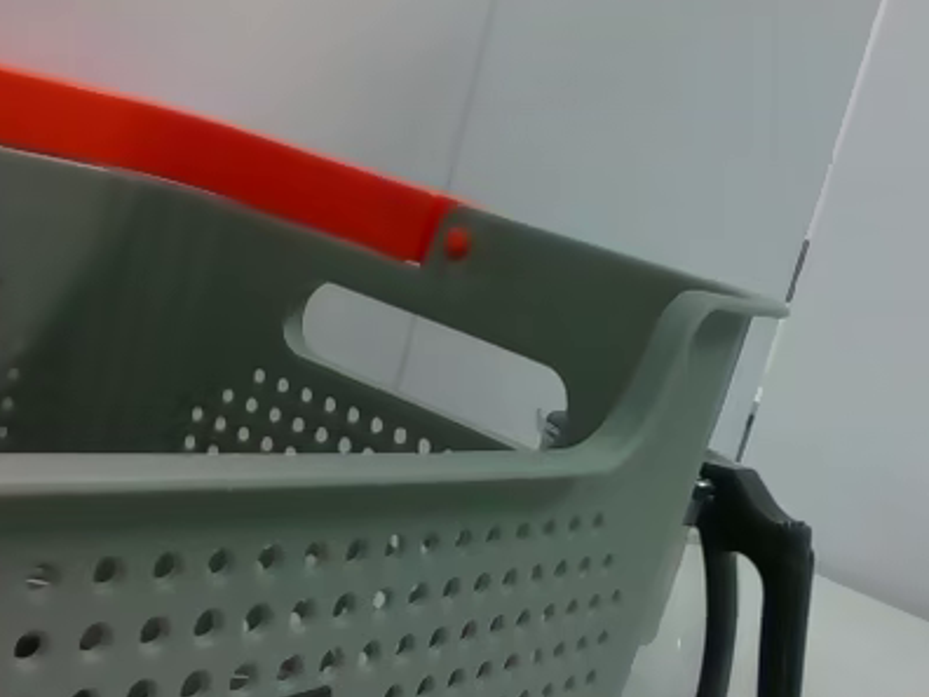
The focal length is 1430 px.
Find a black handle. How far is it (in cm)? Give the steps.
Location: (740, 522)
Edge pixels: (709, 611), (808, 614)
Size in pixels = √((808 - 709)² + (614 - 611)²) = 99 px
Actual size ≈ 3.8 cm
Distance from the camera = focal length · actual size / size in pixels = 1430 · 3.8 / 99 = 54.9 cm
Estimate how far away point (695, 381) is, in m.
0.323
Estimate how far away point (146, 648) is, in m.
0.213
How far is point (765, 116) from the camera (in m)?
0.837
